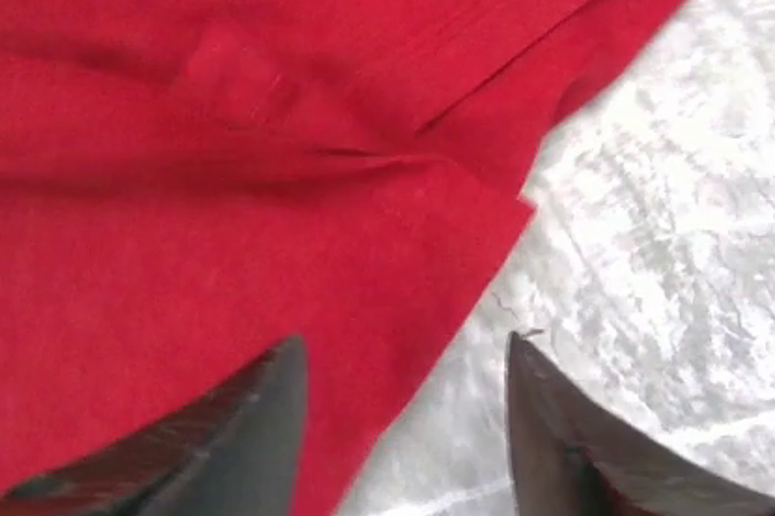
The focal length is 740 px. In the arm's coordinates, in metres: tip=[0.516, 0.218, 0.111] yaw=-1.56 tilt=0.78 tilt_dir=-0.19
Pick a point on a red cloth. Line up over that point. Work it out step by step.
Red cloth: pixel (187, 90)
Going straight down, the gripper lands at: (367, 298)
Offset right in the picture ≈ -0.049 m
Offset up in the picture ≈ 0.061 m
Picture right, in the arm's axes = (cos(yaw), sin(yaw)) = (cos(-1.56), sin(-1.56)) = (0.011, -1.000)
Picture up, in the arm's axes = (-sin(yaw), cos(yaw)) = (1.000, 0.011)
Move = offset right * picture right + offset up * picture up = -0.049 * (0.011, -1.000) + 0.061 * (1.000, 0.011) = (0.060, 0.050) m
Goal = tip + move = (0.516, 0.218) + (0.060, 0.050) = (0.576, 0.268) m
Distance to move = sqrt(0.060^2 + 0.050^2) = 0.078 m
Lined up already (within 0.02 m)? 0.078 >= 0.02, so no
